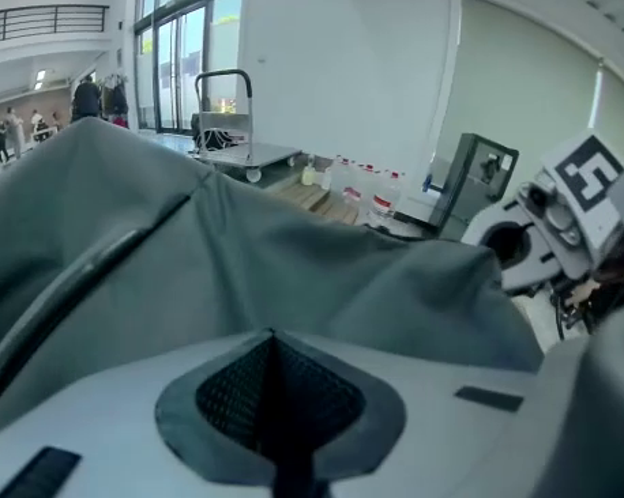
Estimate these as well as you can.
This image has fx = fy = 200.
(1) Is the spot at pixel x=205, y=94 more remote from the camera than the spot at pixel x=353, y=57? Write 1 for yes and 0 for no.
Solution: 1
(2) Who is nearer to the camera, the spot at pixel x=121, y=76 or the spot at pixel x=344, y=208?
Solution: The spot at pixel x=344, y=208.
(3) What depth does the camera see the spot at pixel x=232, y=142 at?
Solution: About 2.23 m.
